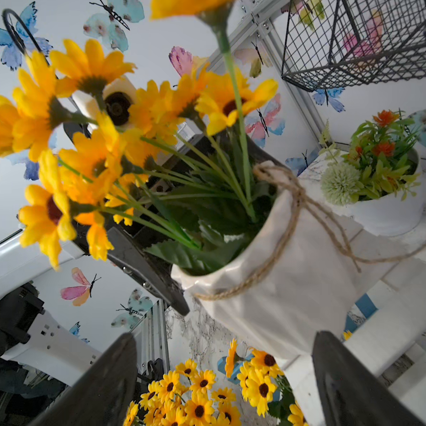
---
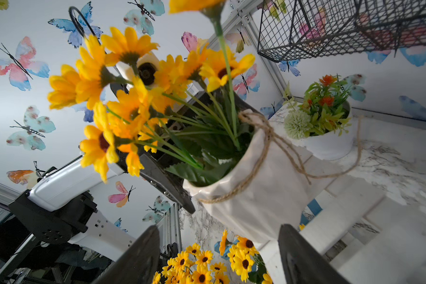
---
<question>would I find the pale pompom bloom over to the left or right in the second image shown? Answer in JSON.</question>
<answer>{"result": "right"}</answer>
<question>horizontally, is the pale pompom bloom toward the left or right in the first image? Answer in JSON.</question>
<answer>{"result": "right"}</answer>
